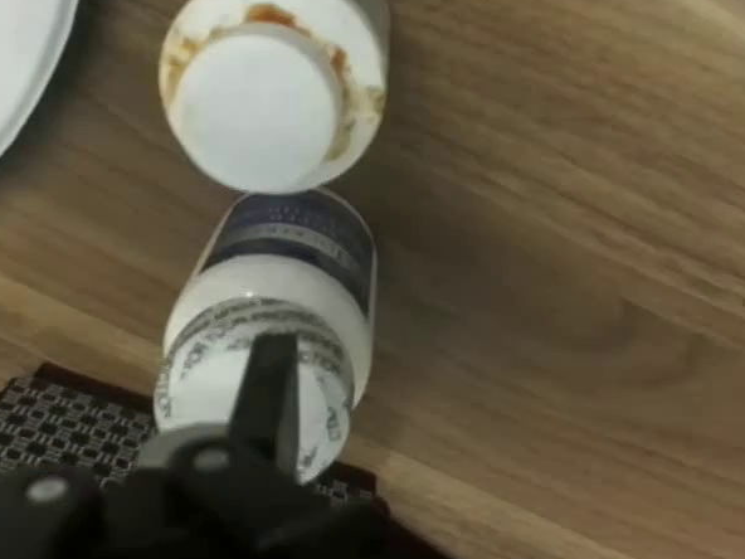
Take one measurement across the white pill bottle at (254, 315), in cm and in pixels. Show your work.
Physical size ≈ 4.3 cm
Opposite edges: (182, 290), (370, 356)
Size in pixels = sqrt((370 - 182)^2 + (356 - 290)^2) = 199 px
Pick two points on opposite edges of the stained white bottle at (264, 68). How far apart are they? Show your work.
Physical size ≈ 4.1 cm
Opposite edges: (160, 68), (385, 68)
Size in pixels = 385 - 160 = 225 px
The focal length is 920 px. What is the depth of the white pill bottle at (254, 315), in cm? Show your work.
Depth = focal length * physical size / size in pixels = 920 * 4.3 / 199 = 19.9 cm
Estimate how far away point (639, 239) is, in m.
0.258
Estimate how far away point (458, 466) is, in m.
0.287
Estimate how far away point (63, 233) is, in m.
0.263
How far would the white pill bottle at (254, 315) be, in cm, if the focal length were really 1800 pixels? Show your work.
Depth = focal length * physical size / size in pixels = 1800 * 4.3 / 199 = 38.9 cm
